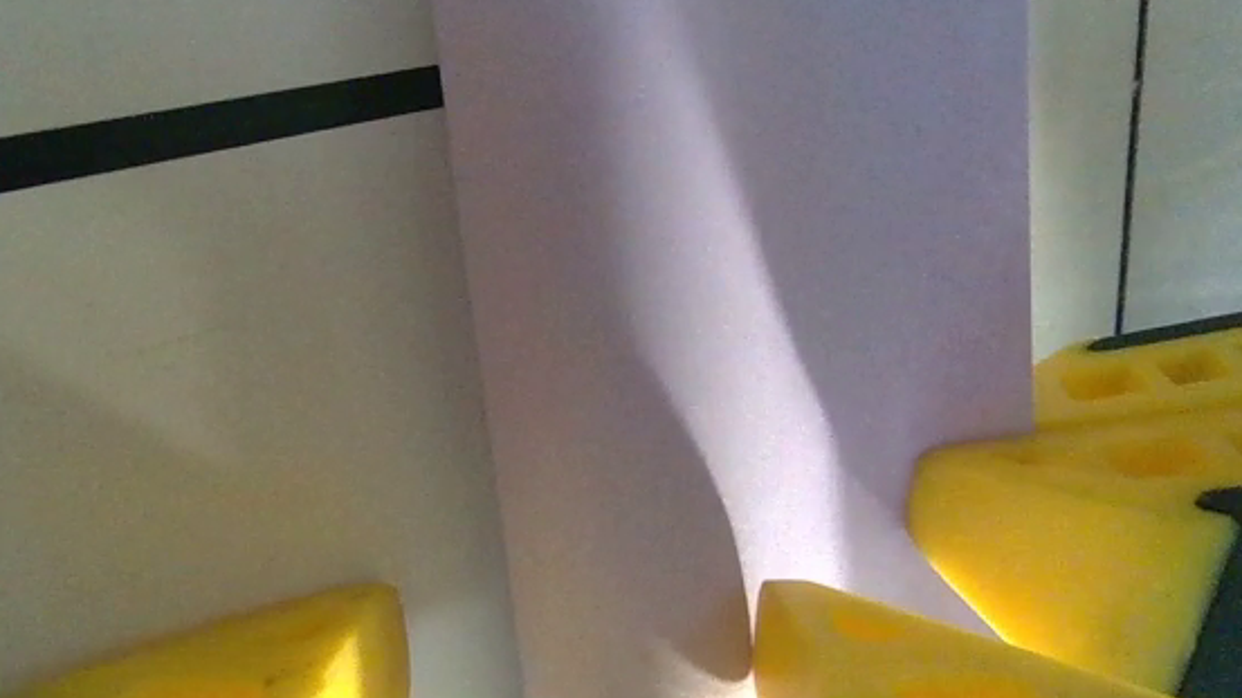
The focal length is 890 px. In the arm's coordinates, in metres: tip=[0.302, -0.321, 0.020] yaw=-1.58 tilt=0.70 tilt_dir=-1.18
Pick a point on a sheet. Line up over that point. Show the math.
Sheet: pixel (744, 90)
Spot straight below the gripper: (521, 583)
Offset right in the picture ≈ 0.025 m
Offset up in the picture ≈ 0.055 m
Picture right, in the arm's axes = (cos(yaw), sin(yaw)) = (cos(-1.58), sin(-1.58)) = (-0.009, -1.000)
Picture up, in the arm's axes = (-sin(yaw), cos(yaw)) = (1.000, -0.009)
Move = offset right × picture right + offset up × picture up = 0.025 × (-0.009, -1.000) + 0.055 × (1.000, -0.009) = (0.055, -0.025) m
Goal = tip + move = (0.302, -0.321) + (0.055, -0.025) = (0.357, -0.346) m
Length of the move = √(0.055² + (-0.025)²) = 0.060 m
Lined up already (within 0.02 m)? 0.060 ≥ 0.02, so no
